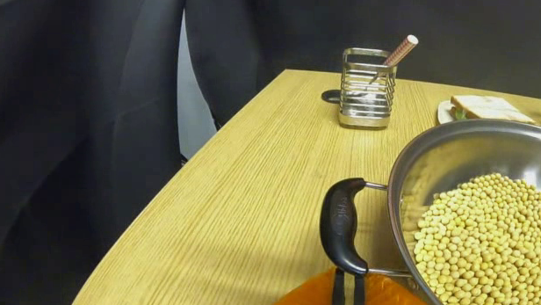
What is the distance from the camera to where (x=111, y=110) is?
572 mm

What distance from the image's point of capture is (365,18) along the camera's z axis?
55.4 cm

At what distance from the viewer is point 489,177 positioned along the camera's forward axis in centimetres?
23.6

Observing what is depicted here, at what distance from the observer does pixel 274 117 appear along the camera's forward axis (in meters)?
0.42

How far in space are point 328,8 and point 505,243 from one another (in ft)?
2.08

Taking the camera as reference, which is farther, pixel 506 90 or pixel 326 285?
pixel 506 90

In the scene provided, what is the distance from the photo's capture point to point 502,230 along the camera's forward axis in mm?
180

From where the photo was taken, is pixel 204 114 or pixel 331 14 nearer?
pixel 331 14

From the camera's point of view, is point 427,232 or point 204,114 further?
point 204,114

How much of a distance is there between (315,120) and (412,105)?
18.2 cm

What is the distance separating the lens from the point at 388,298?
0.339ft

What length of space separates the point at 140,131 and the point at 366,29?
616 millimetres

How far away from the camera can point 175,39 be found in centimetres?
63.9

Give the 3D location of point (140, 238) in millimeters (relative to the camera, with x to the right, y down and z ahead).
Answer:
(-131, 94, 242)

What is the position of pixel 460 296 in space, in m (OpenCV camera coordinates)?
(0.124, 0.124, 0.142)

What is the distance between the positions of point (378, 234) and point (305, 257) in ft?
0.23

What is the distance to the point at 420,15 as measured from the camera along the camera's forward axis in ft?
1.63

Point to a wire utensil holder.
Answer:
[367,90]
